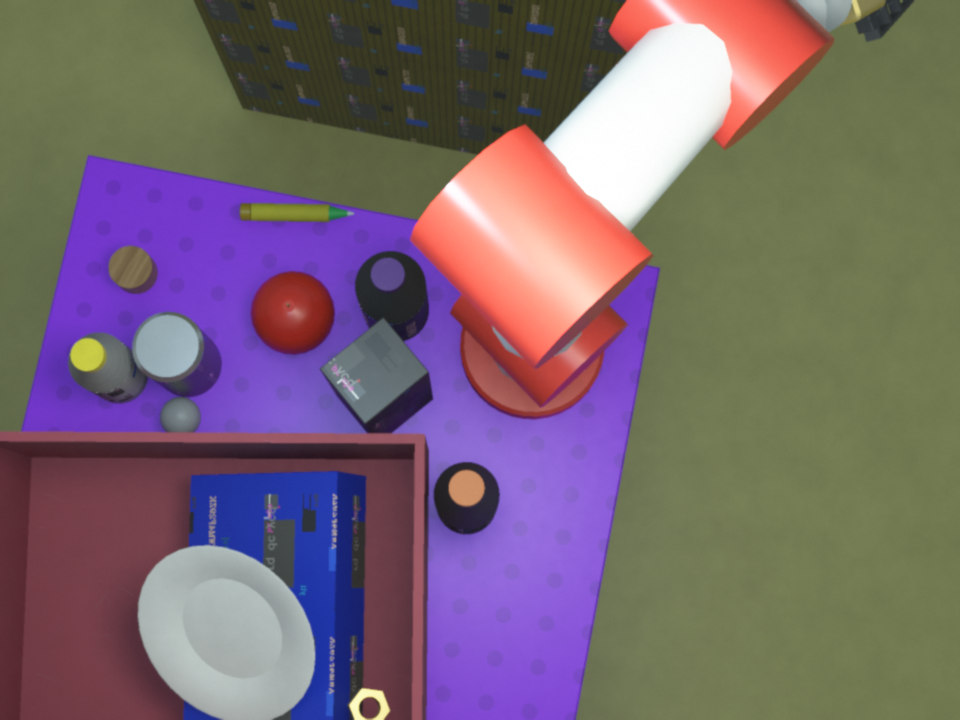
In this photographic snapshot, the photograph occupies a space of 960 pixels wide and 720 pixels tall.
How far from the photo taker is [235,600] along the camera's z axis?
1.47 meters

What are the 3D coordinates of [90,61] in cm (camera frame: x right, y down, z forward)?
(-58.9, -45.1, 247.2)

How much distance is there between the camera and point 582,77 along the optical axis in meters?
2.01

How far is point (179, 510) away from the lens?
1603 millimetres

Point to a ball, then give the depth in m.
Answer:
(180, 415), 1.580 m

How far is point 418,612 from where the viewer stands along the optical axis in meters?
1.43

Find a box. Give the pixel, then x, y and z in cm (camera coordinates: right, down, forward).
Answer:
[379, 379], at (-8.8, 1.7, 142.9)

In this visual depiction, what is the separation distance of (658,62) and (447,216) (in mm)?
192

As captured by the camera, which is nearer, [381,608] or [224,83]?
[381,608]

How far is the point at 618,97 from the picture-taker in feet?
3.56

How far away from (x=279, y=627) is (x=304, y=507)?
0.11 metres

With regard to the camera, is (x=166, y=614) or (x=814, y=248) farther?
(x=814, y=248)

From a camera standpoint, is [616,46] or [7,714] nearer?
[7,714]

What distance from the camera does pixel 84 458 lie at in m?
1.61

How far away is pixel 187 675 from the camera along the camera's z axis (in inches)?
59.30

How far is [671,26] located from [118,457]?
2.490ft

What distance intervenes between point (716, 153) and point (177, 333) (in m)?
1.18

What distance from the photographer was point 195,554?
1454mm

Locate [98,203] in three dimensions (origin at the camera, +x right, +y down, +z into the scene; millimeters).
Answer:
(-385, -158, 1651)
